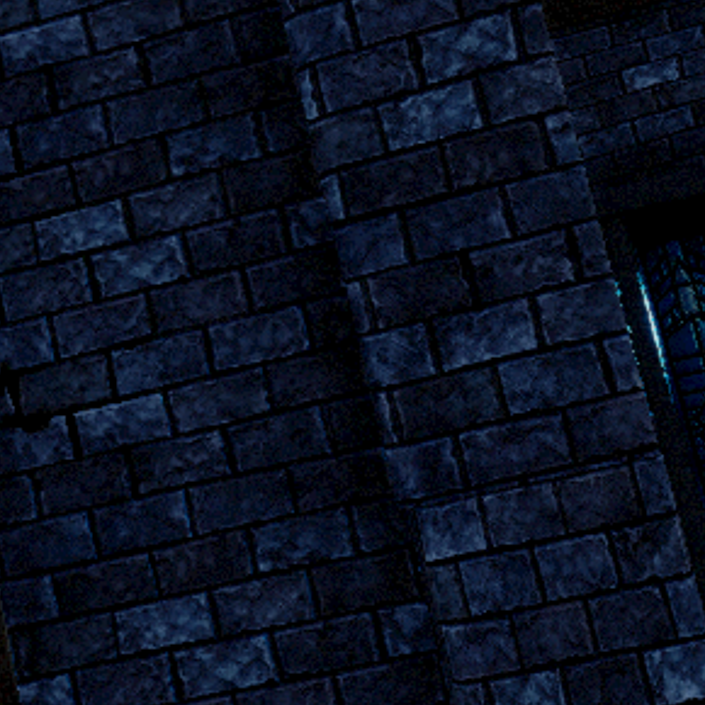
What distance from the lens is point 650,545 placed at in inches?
96.2

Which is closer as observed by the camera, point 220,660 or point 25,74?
point 220,660

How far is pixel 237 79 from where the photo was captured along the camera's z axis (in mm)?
2957

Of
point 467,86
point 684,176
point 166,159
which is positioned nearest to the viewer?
point 467,86

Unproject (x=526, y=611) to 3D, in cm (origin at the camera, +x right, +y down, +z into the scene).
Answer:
(53, 81, 243)

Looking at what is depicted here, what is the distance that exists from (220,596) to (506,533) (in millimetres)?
1049

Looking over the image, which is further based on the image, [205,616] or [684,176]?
[684,176]

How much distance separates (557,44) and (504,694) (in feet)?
16.6

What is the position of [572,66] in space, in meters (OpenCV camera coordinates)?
(1.60, -2.10, 6.06)

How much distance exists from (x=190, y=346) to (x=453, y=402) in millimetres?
994

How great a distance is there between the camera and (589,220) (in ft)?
8.44

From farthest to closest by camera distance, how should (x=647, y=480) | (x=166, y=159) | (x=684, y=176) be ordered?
(x=684, y=176) → (x=166, y=159) → (x=647, y=480)

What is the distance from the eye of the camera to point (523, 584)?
7.99 ft

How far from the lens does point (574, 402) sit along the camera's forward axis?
8.23 feet

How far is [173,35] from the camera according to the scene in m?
2.98

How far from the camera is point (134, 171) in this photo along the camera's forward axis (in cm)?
293

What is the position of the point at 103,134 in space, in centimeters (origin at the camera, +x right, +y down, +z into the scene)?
(-96, -82, 295)

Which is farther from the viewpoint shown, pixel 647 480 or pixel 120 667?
pixel 120 667

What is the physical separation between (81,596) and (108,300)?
111 cm

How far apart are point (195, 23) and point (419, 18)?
2.92 feet

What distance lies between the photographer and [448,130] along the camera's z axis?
262 centimetres

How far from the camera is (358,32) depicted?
8.74 feet

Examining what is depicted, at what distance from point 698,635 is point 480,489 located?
78cm
